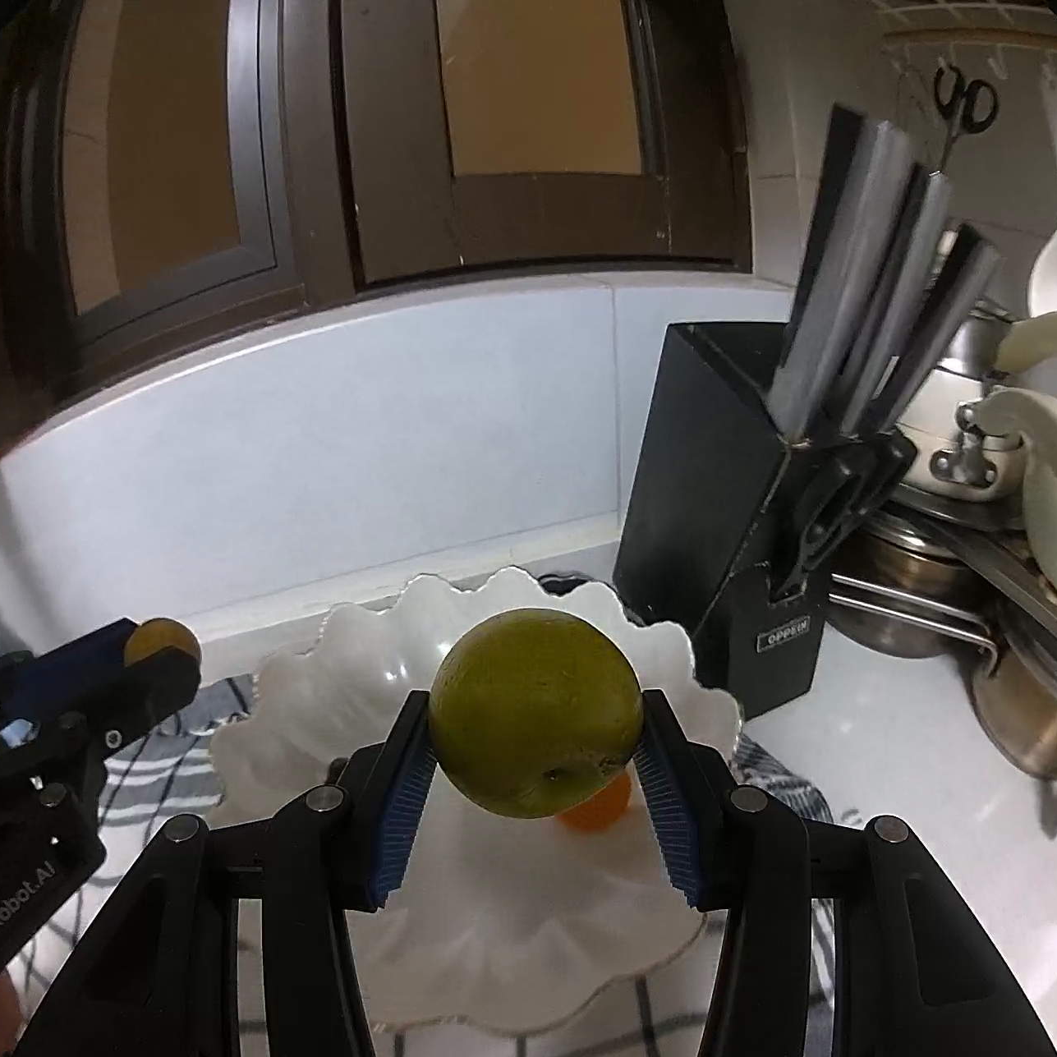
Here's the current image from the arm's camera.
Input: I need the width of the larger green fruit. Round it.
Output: 0.05 m
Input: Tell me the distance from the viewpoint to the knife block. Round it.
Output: 0.25 m
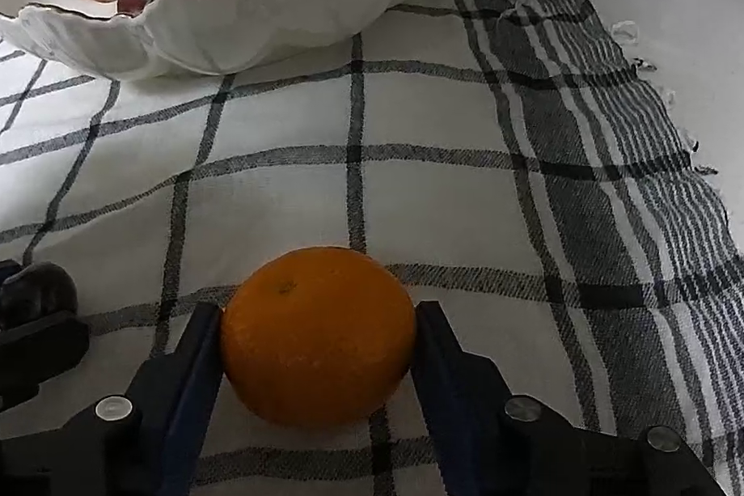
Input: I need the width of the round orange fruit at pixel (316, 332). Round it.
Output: 0.04 m
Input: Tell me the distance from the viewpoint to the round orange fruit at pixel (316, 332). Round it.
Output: 0.10 m
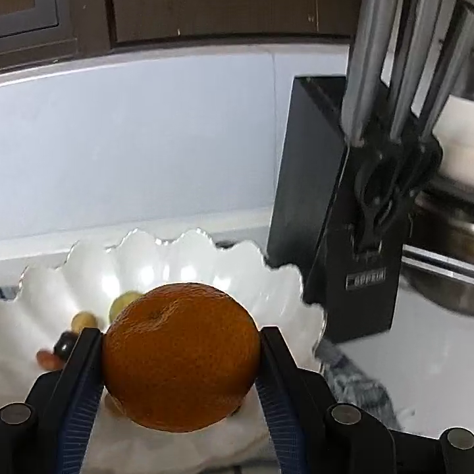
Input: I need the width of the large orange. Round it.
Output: 0.04 m
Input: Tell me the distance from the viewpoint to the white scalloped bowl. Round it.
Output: 0.26 m
